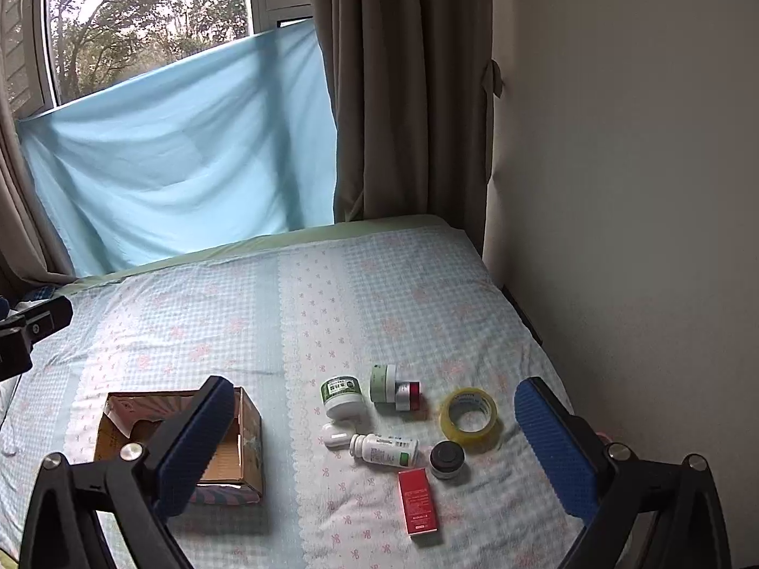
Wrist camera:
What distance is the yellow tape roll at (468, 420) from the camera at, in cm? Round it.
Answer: 53 cm
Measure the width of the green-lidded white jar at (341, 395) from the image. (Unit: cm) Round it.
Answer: 7 cm
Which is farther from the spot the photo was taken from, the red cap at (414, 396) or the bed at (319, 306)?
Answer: the bed
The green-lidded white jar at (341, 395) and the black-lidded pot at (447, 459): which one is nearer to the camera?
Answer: the black-lidded pot
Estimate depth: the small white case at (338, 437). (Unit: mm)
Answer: 516 mm
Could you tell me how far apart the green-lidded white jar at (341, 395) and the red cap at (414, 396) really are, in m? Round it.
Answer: 0.12 m
